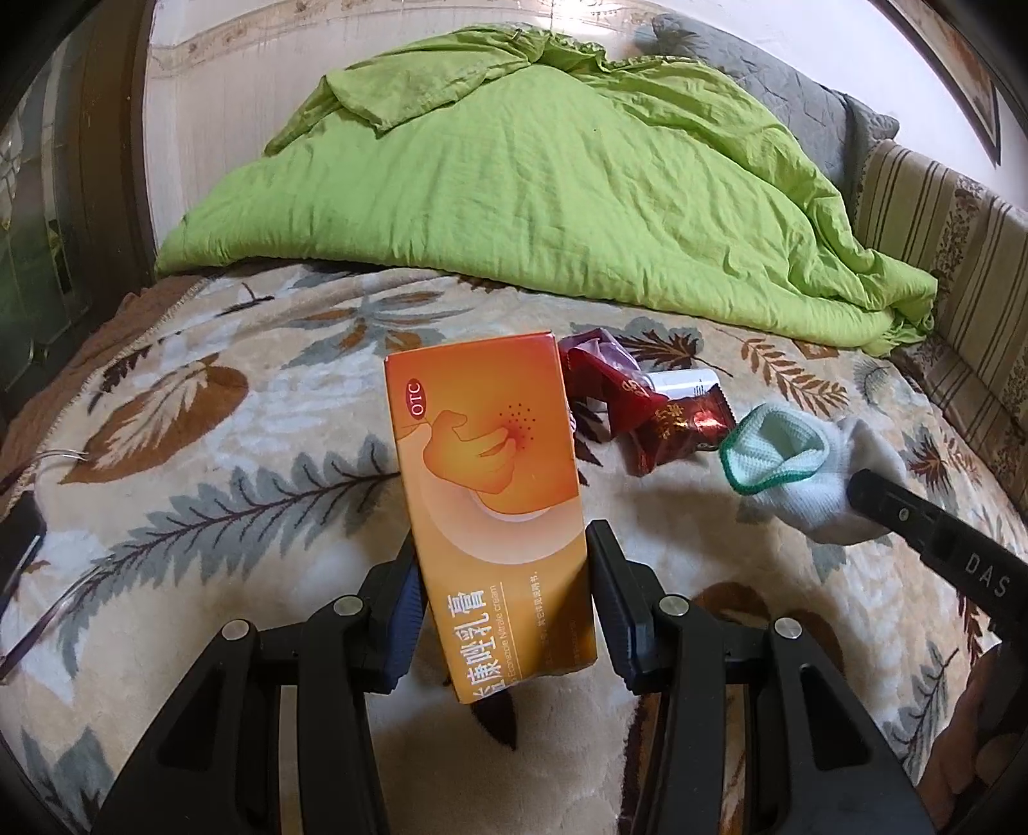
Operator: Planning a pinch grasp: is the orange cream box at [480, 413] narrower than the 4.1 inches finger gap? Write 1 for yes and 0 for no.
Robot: 1
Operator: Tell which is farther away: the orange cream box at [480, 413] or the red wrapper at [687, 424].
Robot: the red wrapper
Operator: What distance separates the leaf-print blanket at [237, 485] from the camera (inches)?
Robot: 6.8 inches
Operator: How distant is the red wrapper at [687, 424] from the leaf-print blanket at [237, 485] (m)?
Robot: 0.253 metres
